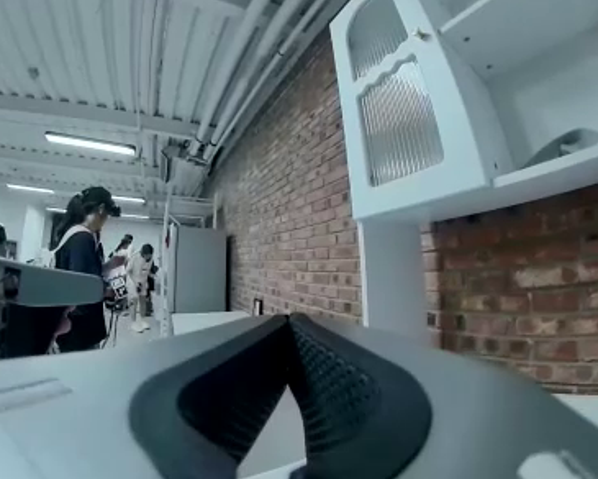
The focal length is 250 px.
please estimate depth for point (174, 305)
Answer in feet. Digits only.
7.0

I'd like the distance from the camera to point (507, 209). Answer in feet. Digits only.
1.7

What's the length of the vector from point (507, 237) to point (69, 125)? Answer in feet. Digits only.
13.2

Could you estimate how far point (457, 23) is from the camera? Answer in feet. Digits only.
1.0

Check whether the distance from the camera to point (69, 125) is below 3.5 feet.
no

